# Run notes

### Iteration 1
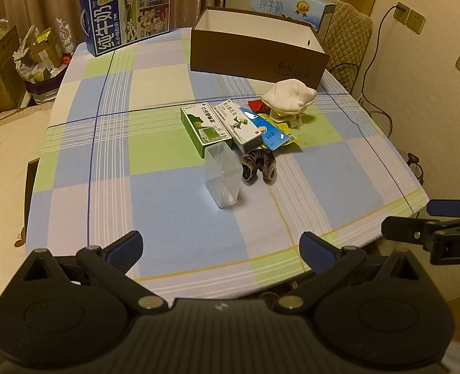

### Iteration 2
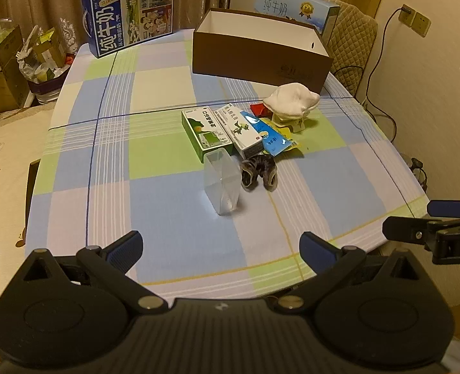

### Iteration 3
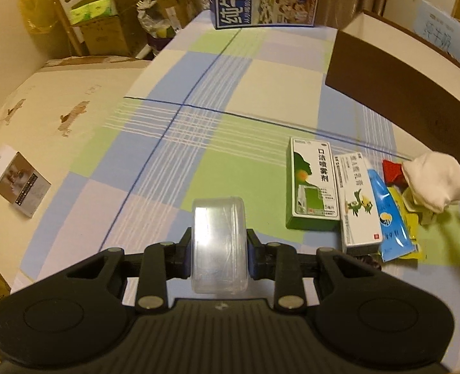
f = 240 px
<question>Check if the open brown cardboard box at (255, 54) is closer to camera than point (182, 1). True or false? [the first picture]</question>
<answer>true</answer>
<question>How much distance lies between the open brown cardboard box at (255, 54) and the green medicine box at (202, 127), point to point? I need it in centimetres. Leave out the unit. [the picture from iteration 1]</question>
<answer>25.9</answer>
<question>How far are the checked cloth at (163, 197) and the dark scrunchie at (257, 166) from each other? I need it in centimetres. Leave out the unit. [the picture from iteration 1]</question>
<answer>15.6</answer>
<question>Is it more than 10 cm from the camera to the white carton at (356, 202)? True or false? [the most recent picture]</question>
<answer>true</answer>
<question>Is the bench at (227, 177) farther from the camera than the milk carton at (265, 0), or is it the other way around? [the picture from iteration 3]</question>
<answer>milk carton</answer>
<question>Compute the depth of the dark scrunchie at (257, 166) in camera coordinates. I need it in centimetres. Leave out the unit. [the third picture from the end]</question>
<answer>37.9</answer>
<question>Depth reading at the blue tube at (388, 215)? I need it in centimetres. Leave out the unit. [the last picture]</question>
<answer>24.6</answer>
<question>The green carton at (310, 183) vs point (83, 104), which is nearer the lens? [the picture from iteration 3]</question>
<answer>green carton at (310, 183)</answer>
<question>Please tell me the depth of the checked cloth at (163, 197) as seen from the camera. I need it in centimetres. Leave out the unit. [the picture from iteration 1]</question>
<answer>35.9</answer>
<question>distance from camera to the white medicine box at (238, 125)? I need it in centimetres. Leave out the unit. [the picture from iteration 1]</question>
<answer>39.3</answer>
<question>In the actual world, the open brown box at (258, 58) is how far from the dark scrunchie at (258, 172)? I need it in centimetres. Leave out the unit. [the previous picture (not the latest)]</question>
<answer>30.1</answer>
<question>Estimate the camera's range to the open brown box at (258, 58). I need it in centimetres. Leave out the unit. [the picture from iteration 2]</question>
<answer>51.1</answer>
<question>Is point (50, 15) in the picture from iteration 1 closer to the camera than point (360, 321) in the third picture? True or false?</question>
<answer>false</answer>
